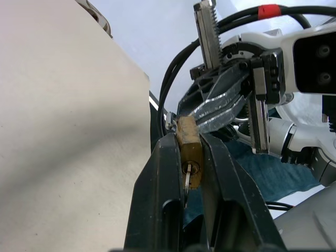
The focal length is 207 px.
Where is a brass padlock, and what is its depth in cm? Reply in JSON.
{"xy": [189, 152], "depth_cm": 8.5}
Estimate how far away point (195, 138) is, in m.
0.087
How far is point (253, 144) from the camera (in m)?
0.162
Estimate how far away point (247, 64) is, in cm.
14.4
